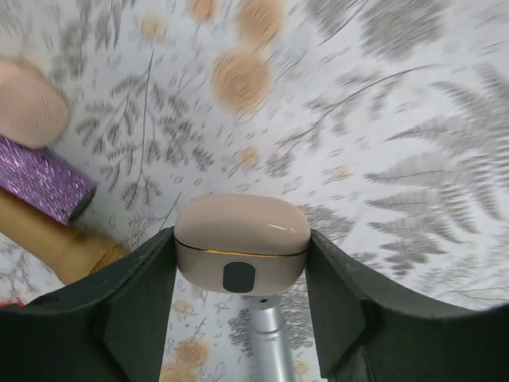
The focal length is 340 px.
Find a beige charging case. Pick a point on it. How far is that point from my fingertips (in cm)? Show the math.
Where the fingertips would meet: at (240, 237), depth ~ 14.9 cm
Beige charging case: at (240, 232), depth ~ 12.2 cm
Ahead = object depth - fingertip depth = 12.2 - 14.9 = -2.7 cm
Right of the fingertips ~ 0.0 cm
Down from the fingertips ~ -0.5 cm
Straight-line distance = sqrt(ahead**2 + right**2 + down**2) = sqrt((-2.7)**2 + 0.0**2 + (-0.5)**2) = 2.7 cm
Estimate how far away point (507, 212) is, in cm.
23.9
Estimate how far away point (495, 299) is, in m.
0.26
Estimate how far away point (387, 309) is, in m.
0.07
